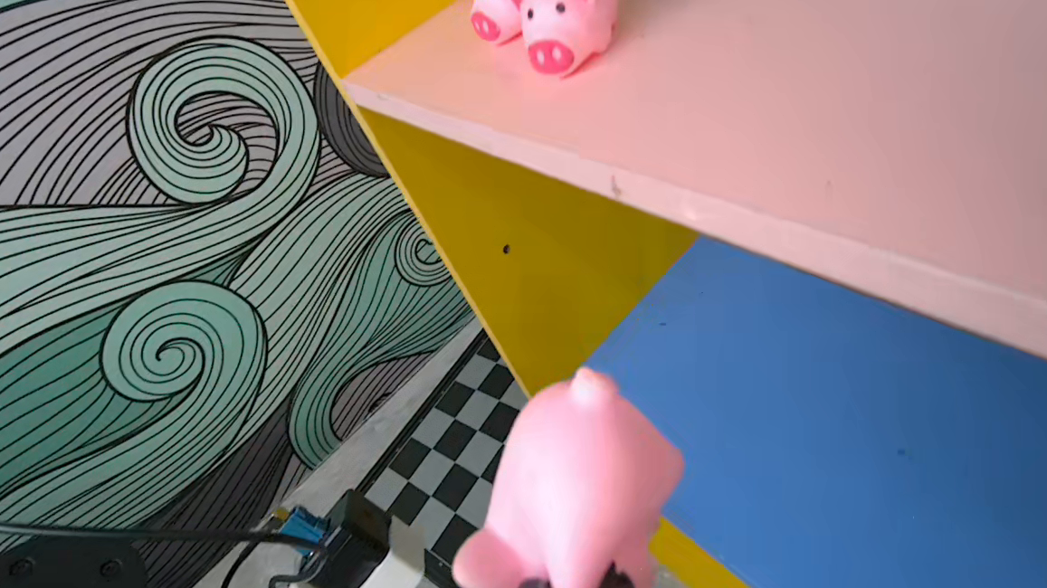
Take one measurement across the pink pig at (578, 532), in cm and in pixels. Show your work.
Actual size ≈ 2.9 cm
Opposite edges: (491, 494), (655, 567)
Apparent size = sqrt((655 - 491)^2 + (567 - 494)^2) = 180 px
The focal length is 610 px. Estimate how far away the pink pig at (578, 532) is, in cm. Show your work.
Depth = focal length * actual size / apparent size = 610 * 2.9 / 180 = 9.8 cm
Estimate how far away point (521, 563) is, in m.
0.10
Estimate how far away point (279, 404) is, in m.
0.70
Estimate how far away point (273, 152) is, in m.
0.64
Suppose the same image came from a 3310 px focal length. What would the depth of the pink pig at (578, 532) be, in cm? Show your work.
Depth = focal length * actual size / apparent size = 3310 * 2.9 / 180 = 53.3 cm
